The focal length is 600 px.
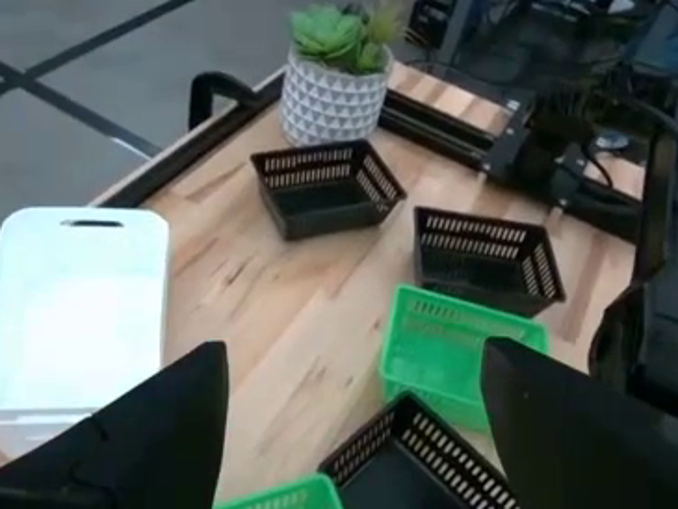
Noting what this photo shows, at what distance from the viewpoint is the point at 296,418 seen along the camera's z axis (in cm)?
53.6

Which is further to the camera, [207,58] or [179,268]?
[207,58]

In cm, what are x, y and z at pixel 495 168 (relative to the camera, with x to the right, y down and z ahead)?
(20.8, -11.6, 82.4)

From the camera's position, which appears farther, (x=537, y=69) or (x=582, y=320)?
(x=537, y=69)

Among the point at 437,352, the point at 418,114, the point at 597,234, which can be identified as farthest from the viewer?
the point at 418,114

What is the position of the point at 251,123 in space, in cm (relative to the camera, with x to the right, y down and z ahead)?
(-12.1, -17.9, 82.1)

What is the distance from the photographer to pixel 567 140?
0.776 m

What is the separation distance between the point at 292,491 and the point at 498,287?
0.356 metres

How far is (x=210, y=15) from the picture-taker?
281.0 centimetres

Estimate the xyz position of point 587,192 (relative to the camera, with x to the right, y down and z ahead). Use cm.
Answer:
(33.2, -8.3, 82.9)

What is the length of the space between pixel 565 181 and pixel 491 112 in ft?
0.629

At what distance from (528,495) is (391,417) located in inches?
17.39

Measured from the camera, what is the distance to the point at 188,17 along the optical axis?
2771 millimetres

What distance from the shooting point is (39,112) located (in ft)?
6.919

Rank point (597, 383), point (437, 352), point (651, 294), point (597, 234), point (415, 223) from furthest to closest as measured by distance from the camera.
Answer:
point (597, 234) > point (415, 223) > point (437, 352) > point (651, 294) > point (597, 383)

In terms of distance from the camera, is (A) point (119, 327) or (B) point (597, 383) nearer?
(B) point (597, 383)

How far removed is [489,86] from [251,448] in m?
2.250

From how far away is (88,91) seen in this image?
224.2 centimetres

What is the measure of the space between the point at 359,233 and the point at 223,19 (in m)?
2.432

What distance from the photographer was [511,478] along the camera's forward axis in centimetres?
9.6

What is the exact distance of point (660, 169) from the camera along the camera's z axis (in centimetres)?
38.2

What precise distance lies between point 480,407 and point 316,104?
414 millimetres

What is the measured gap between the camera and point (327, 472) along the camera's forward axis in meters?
0.474
